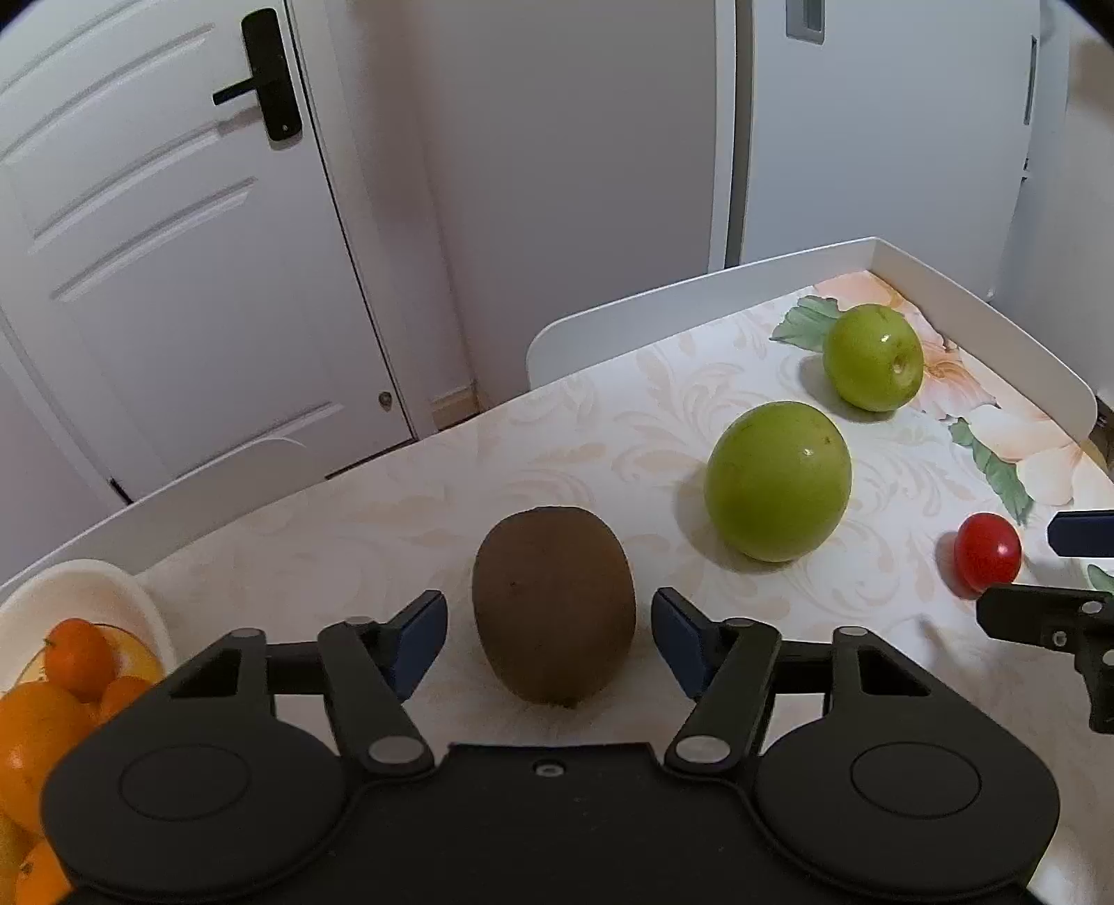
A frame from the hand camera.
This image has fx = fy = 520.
Q1. Does the brown kiwi surpass 3in in width? Reply YES or NO.
A1. NO

Q2. Estimate depth: the tomato seen at [988, 545]. Answer in inches.
A2. 5.6in

Q3. Now find how far the apple seen at [779, 469] is from the brown kiwi seen at [551, 576]. Answer in inches.
A3. 3.0in

